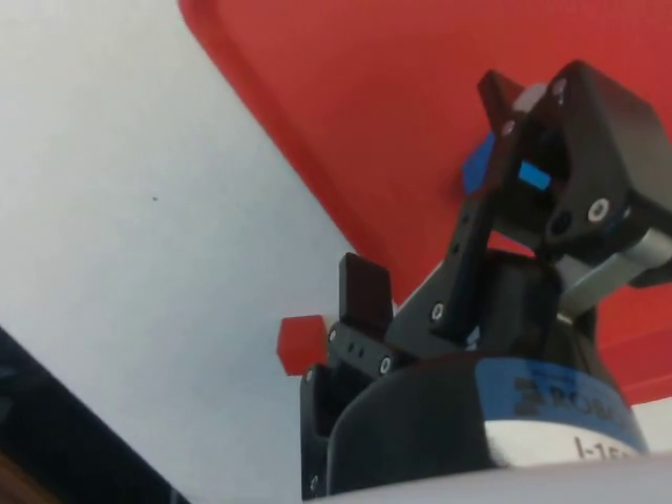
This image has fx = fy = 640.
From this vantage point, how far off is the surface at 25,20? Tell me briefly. The distance from the camera to the surface at 25,20 is 32.0 centimeters.
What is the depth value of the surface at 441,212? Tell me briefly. The distance from the camera to the surface at 441,212 is 37.4 centimeters.
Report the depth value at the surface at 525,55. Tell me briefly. From where the picture was taken, the surface at 525,55 is about 31.0 centimeters away.
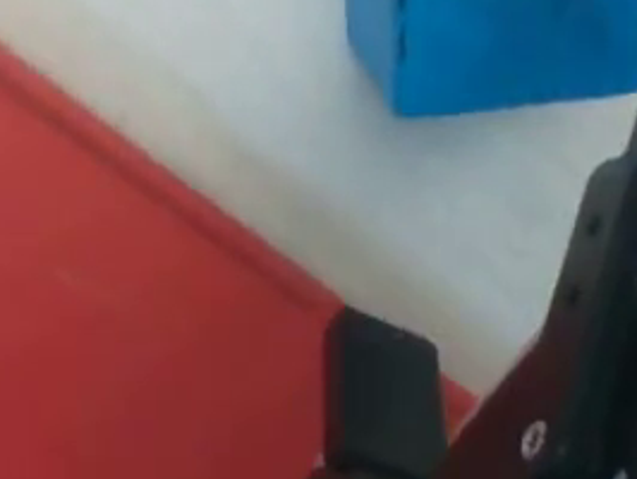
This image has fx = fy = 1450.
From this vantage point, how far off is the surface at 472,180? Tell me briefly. The distance from the camera to the surface at 472,180 is 33.2 centimeters.
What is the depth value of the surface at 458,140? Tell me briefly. The distance from the camera to the surface at 458,140 is 32.7 centimeters.
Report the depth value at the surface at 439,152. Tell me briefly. From where the picture was taken, the surface at 439,152 is about 32.7 centimeters away.
